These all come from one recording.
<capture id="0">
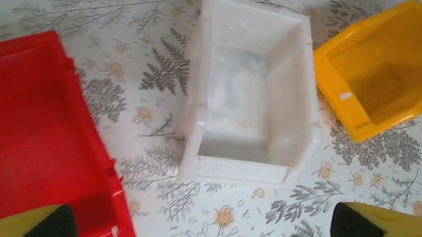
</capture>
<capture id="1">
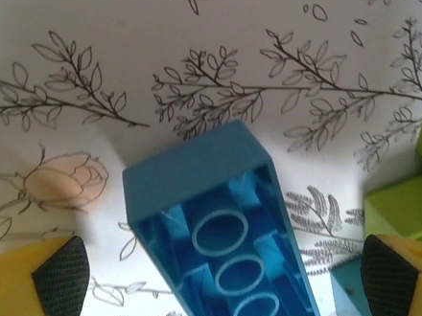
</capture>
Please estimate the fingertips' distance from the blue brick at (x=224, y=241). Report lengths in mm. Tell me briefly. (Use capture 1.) The gap is 9 mm.
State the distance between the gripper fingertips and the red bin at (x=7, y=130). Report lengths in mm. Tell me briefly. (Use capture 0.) 253 mm from the fingertips.
